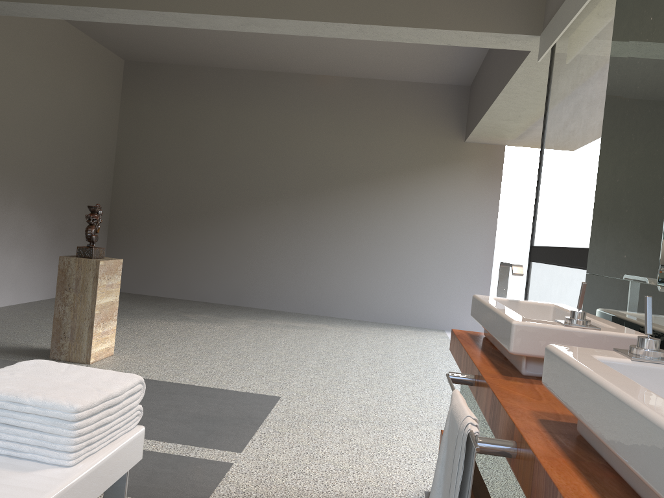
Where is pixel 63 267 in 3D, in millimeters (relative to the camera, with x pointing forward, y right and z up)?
(3847, -1798, -162)

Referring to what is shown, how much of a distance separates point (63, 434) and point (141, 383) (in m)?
0.28

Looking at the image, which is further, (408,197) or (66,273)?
(408,197)

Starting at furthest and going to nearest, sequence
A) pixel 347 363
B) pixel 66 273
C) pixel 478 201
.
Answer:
pixel 478 201 → pixel 347 363 → pixel 66 273

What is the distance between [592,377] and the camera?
888 millimetres

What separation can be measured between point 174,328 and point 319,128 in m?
3.17

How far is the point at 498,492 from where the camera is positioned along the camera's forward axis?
1383 millimetres

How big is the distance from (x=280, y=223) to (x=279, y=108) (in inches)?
57.0

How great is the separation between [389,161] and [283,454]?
498cm

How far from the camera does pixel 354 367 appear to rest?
4.55 metres

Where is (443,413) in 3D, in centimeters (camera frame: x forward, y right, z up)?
(355, 69, -105)

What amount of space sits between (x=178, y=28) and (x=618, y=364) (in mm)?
5907

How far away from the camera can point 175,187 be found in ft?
24.3

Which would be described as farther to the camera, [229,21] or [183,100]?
[183,100]

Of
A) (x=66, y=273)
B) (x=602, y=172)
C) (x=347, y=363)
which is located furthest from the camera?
(x=347, y=363)

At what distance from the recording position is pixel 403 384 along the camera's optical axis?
4.17m

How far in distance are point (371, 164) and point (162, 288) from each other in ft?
10.2

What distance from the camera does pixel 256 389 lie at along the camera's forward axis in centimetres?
365

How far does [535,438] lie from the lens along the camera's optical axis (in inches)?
39.9

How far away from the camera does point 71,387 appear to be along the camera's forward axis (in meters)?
1.28

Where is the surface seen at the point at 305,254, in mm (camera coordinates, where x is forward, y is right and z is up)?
(7229, -338, -142)

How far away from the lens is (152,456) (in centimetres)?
247
